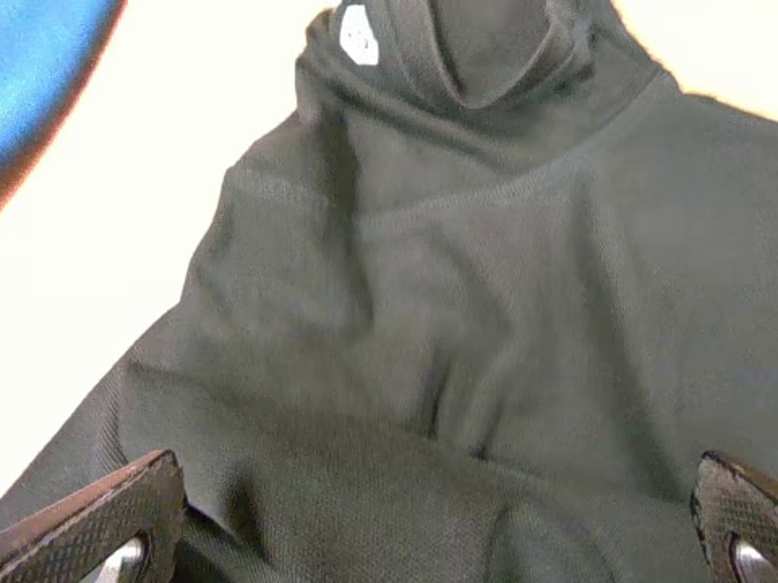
how much further forward from fingertips to the cloth at column 556, row 277 Answer: The cloth at column 556, row 277: 11.8 cm.
Tell me how much farther the gripper must advance to line up with the blue garment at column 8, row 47. Answer: About 15.5 cm, forward only.
Relative to the gripper, how far over to the left or right is the cloth at column 556, row 277? Answer: 4.5 cm right, more or less.
Is the blue garment further left than the gripper is? (Y/N) Answer: Y
Gripper frame: the blue garment's up/down offset from the tool axis? Answer: About 6.9 cm up.
